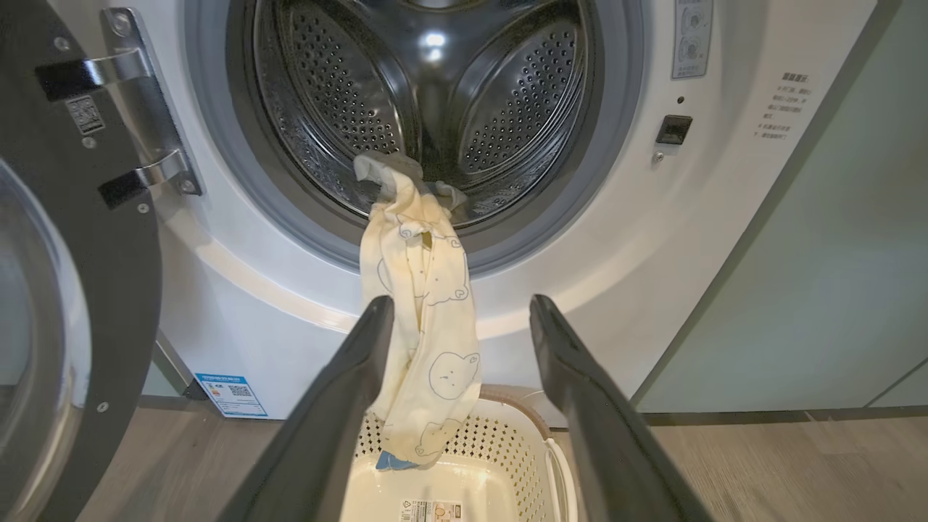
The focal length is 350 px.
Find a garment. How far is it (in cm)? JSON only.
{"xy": [414, 258], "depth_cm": 35.5}
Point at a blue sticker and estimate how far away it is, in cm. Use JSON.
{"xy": [227, 388], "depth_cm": 48.8}
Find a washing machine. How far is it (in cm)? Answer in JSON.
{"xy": [610, 114], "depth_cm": 26.4}
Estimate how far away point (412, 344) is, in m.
0.37
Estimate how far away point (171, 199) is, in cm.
30.5
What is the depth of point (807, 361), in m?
0.45
